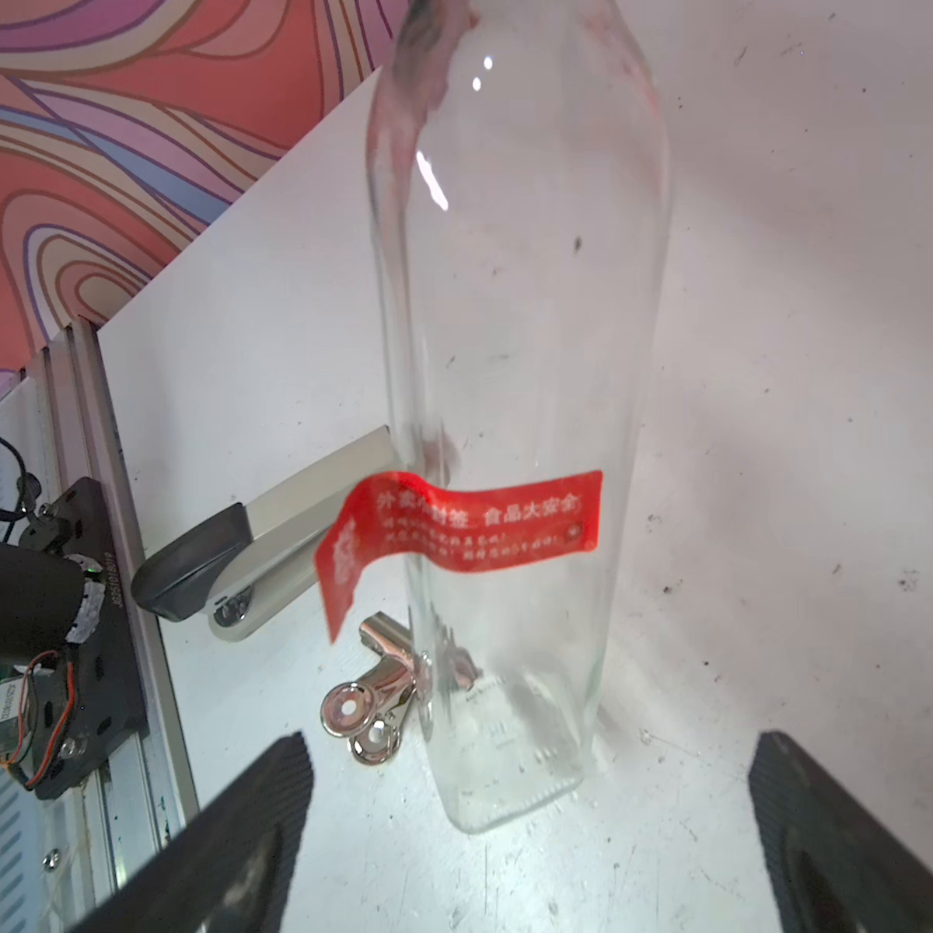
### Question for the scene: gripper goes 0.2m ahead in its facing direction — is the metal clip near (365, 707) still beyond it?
nope

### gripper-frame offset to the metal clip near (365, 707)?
Move the gripper 0.075m to the left, 0.102m down and 0.097m forward.

